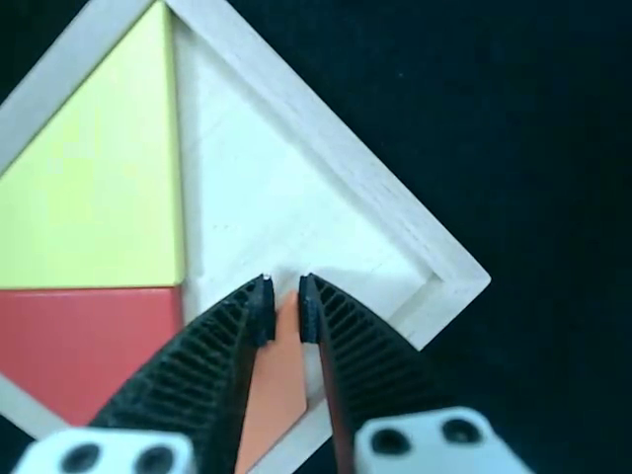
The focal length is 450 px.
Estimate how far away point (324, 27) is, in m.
0.119
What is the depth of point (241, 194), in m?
0.129
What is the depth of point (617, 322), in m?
0.143
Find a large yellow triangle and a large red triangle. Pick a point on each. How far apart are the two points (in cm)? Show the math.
Large yellow triangle: pixel (89, 189), depth ≈ 12.2 cm
Large red triangle: pixel (79, 347), depth ≈ 13.2 cm
Offset in the image plane ≈ 4.6 cm
Depth offset = 13.2 - 12.2 = 1.0 cm
Straight-line distance = √(offset in the image plane² + depth offset²) = √(4.6² + 1.0²) = 4.7 cm
